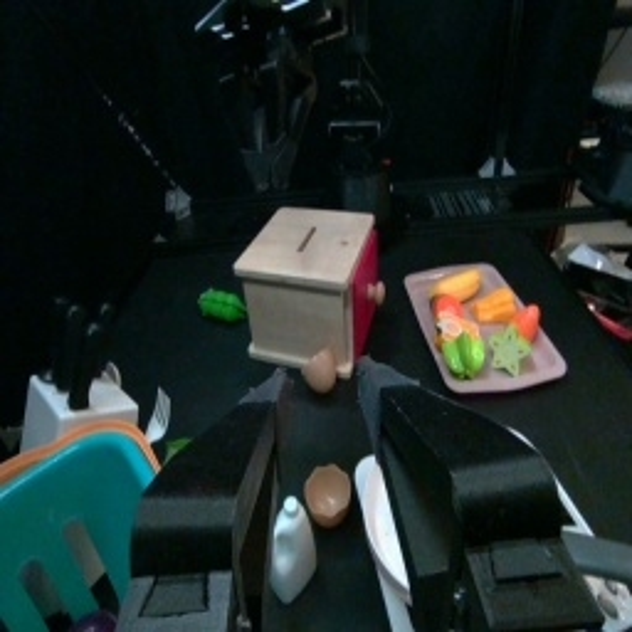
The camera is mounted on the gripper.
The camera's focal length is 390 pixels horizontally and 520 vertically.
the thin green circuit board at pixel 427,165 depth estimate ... can't see any thin green circuit board
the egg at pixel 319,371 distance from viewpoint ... 46.9 cm
